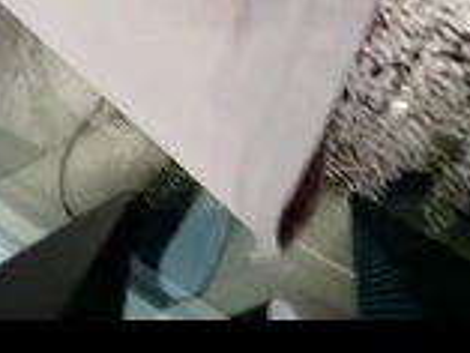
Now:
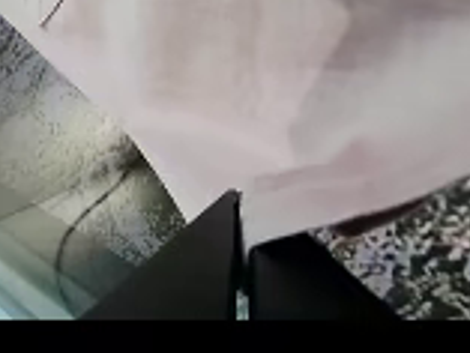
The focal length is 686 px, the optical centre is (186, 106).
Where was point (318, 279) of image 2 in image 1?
on the gripper
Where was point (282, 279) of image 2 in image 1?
on the gripper
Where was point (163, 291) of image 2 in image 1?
on the gripper
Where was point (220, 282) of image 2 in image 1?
on the gripper
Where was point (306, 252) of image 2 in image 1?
on the gripper
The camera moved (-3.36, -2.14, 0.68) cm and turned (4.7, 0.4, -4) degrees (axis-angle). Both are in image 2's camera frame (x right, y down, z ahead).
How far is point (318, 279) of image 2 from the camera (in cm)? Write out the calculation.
Same point in image 1: it moves with the camera, so can't triangulate
Depth ≈ 11.6 cm
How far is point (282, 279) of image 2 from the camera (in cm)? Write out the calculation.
Same point in image 1: it moves with the camera, so can't triangulate
Depth ≈ 11.7 cm
